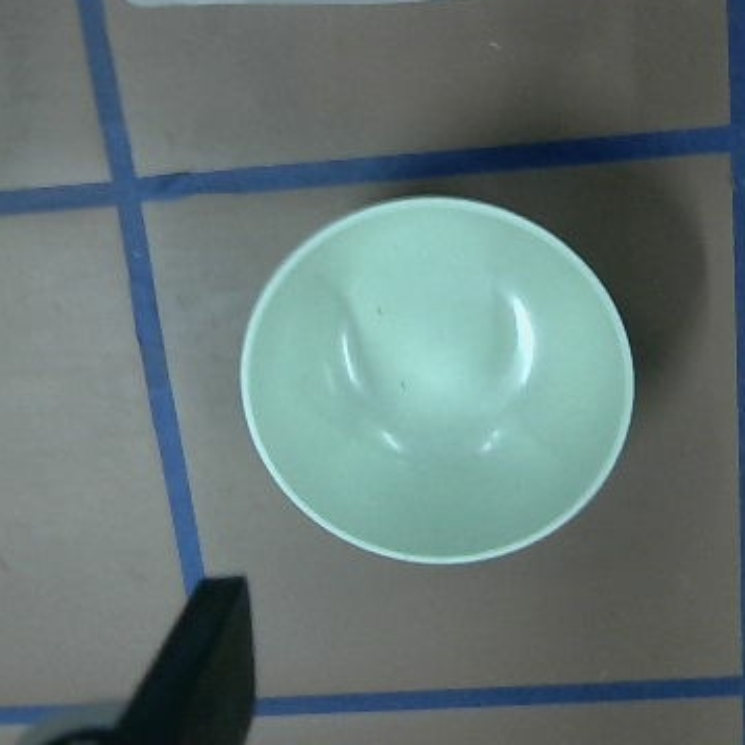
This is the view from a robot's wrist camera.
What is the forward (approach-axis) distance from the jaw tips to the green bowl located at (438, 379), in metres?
Approximately 0.220 m

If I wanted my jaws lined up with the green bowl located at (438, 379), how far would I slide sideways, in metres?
Left 0.025 m

